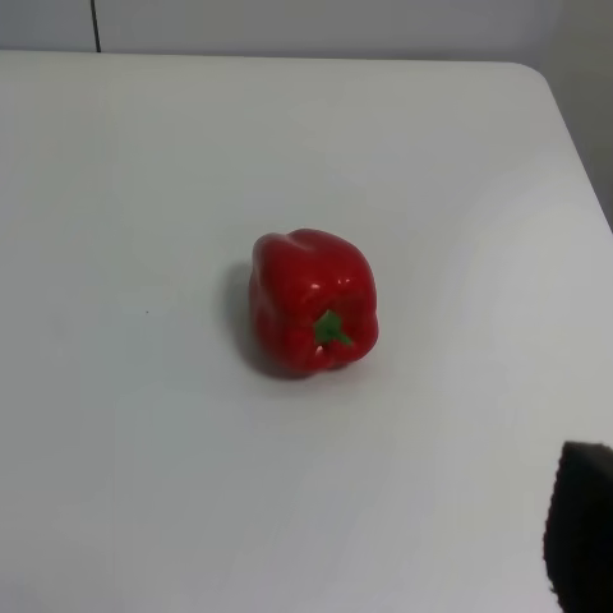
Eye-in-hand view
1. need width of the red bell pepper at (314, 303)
2.9 inches
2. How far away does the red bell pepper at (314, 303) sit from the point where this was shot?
16.5 inches
